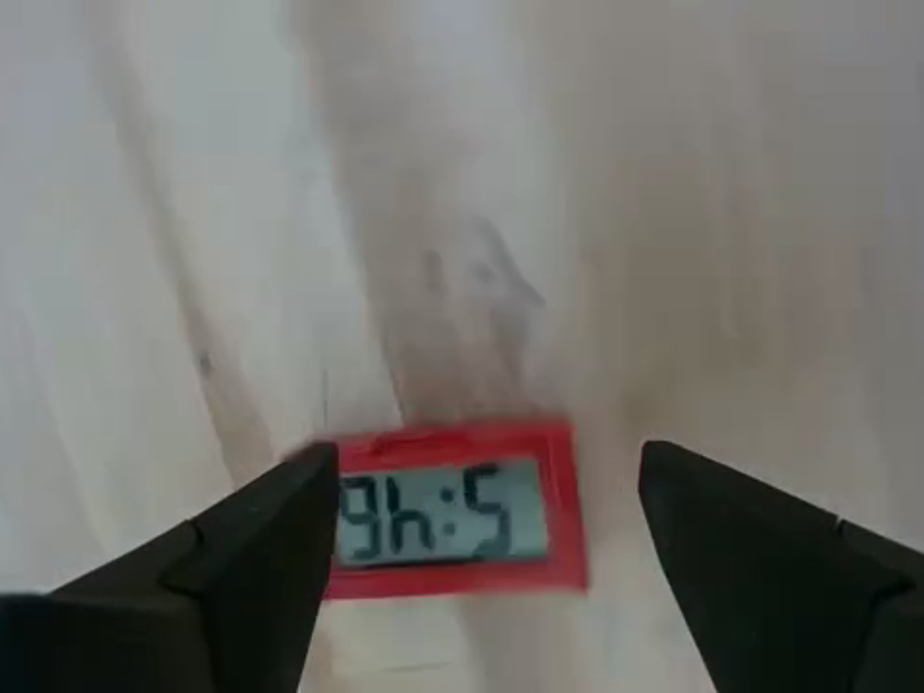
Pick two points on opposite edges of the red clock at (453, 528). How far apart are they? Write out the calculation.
Actual size ~ 3.8 cm
Edges: (449, 426), (456, 593)
Apparent size = sqrt((456 - 449)**2 + (593 - 426)**2) = 167 px
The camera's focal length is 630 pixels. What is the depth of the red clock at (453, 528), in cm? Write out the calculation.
Depth = focal length * actual size / apparent size = 630 * 3.8 / 167 = 14.3 cm
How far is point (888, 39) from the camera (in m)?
0.106
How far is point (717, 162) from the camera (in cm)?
11.6
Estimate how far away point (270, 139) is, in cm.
13.6
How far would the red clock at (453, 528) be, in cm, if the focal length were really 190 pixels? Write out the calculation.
Depth = focal length * actual size / apparent size = 190 * 3.8 / 167 = 4.3 cm
